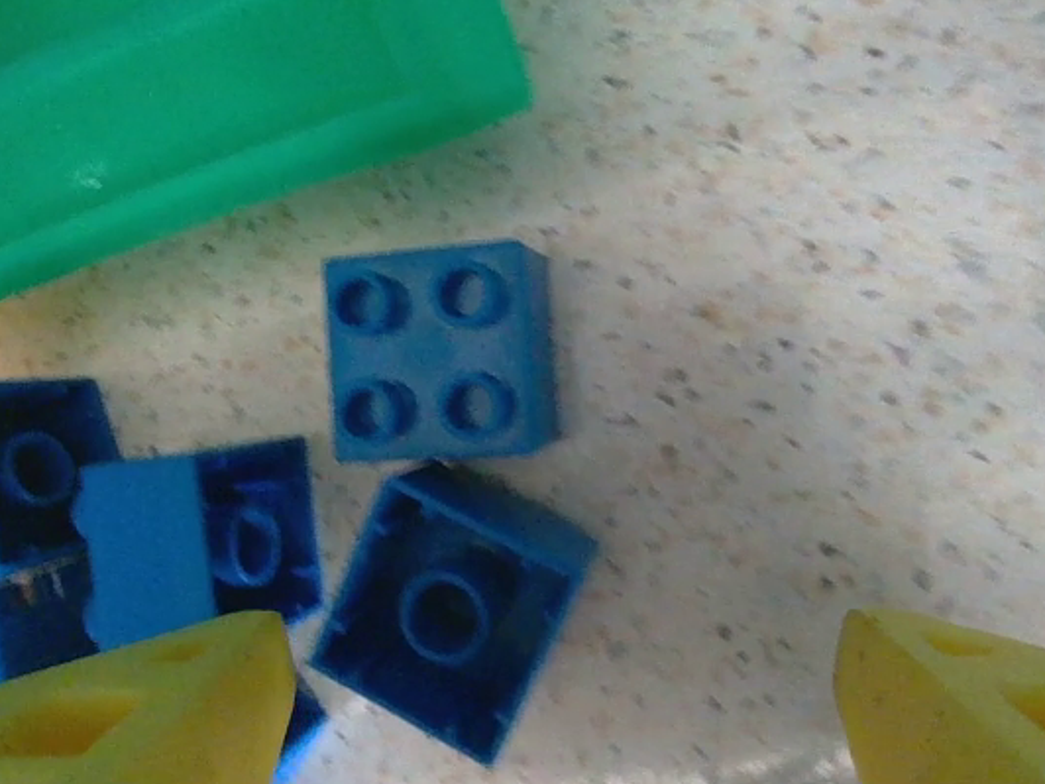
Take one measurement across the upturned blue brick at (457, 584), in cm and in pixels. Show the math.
Real size ≈ 3.8 cm
Edge pixels: (395, 713), (505, 487)
Size in the image = √((505 − 395)² + (713 − 487)²) = 251 px
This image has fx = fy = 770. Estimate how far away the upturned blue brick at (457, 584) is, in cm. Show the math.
Depth = focal length × real size ÷ size in the image = 770 × 3.8 ÷ 251 = 11.7 cm
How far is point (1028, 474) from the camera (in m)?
0.115
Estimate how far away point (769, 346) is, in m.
0.123
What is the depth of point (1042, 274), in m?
0.115
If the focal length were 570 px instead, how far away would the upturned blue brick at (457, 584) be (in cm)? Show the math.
Depth = focal length × real size ÷ size in the image = 570 × 3.8 ÷ 251 = 8.6 cm
